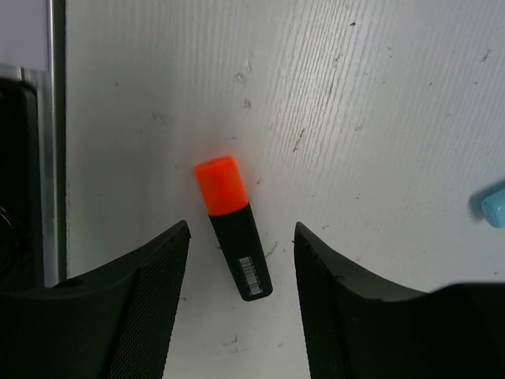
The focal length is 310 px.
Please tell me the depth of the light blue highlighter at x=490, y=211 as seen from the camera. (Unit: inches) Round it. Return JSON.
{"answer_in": 8}

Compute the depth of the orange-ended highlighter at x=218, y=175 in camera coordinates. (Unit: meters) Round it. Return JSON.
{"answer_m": 0.19}

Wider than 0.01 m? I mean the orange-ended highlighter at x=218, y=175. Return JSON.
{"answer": true}

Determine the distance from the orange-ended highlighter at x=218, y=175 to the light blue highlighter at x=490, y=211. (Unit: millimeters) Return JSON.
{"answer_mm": 186}

